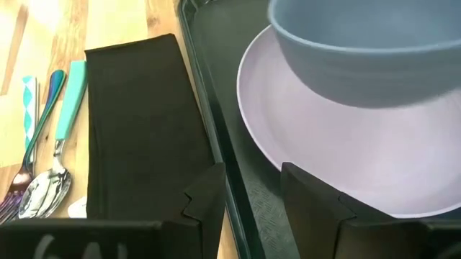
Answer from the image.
Operator: Is the iridescent fork positioned to the left or right of the gripper in this frame?
[A] right [B] left
Robot: B
Operator: How far is the plate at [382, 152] displaced sideways from the gripper fingers?
[A] 14.3cm to the left [B] 14.3cm to the right
Robot: B
Operator: Going 2cm along the direction the fingers point: short of the bowl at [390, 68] still?
[A] Yes [B] No
Robot: A
